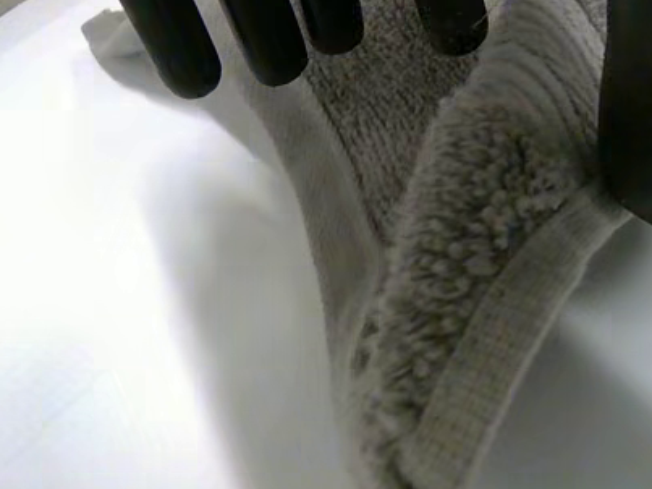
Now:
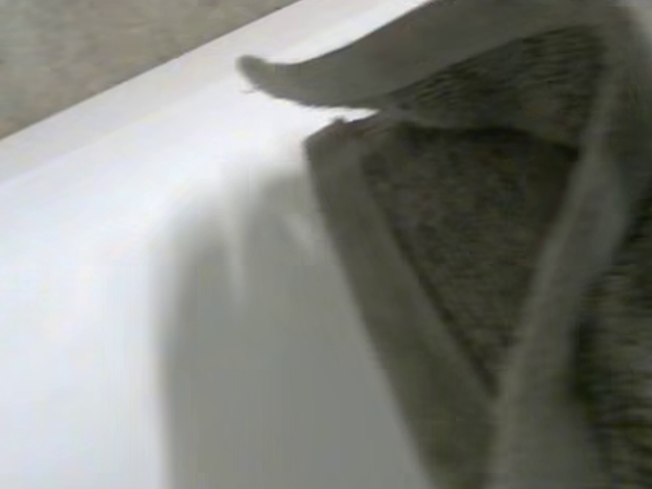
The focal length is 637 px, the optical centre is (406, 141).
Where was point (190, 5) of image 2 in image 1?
out of view
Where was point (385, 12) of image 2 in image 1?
out of view
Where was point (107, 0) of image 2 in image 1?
out of view
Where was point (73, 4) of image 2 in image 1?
out of view
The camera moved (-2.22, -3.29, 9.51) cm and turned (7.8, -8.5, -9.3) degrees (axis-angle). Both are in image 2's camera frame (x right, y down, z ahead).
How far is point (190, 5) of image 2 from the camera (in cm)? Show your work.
Same point in image 1: out of view, so can't triangulate
Depth ≈ 54.7 cm
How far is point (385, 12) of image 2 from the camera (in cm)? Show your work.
Same point in image 1: out of view, so can't triangulate
Depth ≈ 47.6 cm
